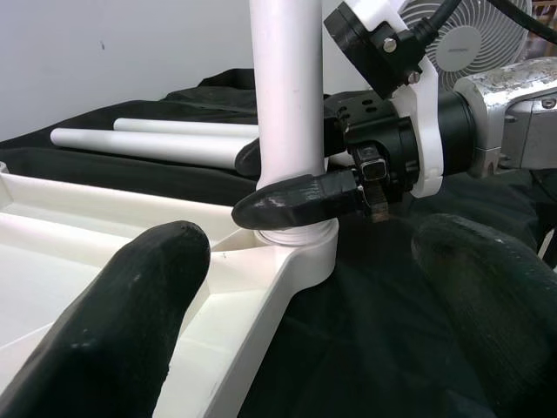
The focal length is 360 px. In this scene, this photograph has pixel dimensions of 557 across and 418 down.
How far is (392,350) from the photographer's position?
0.203 m

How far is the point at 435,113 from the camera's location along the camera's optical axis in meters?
0.172

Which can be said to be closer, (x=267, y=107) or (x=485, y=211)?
(x=267, y=107)

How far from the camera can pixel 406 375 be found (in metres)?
0.189

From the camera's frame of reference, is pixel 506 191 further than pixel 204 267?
Yes

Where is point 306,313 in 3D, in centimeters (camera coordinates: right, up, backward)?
(1.7, -7.0, -23.3)

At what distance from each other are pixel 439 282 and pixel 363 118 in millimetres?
123

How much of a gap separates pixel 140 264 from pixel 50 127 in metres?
0.565

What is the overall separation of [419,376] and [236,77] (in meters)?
0.726

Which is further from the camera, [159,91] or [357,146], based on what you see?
[159,91]

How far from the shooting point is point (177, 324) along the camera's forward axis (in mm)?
79

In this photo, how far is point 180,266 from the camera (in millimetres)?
79

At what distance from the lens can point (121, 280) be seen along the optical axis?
65mm

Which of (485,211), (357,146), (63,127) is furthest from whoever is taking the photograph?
(63,127)

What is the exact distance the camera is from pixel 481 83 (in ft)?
0.579

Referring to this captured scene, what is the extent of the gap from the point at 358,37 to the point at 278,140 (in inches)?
2.66

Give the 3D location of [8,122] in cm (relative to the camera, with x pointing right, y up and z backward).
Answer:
(-37.1, 11.5, -47.7)

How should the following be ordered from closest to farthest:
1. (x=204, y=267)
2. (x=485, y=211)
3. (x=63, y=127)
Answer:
(x=204, y=267) → (x=485, y=211) → (x=63, y=127)

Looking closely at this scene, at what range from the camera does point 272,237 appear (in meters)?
0.219

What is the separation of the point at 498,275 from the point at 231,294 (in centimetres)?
18.0

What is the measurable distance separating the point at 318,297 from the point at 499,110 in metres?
0.153

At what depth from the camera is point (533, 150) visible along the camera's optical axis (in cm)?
17.7

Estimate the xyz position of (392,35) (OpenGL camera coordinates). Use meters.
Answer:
(0.048, 0.075, -0.153)
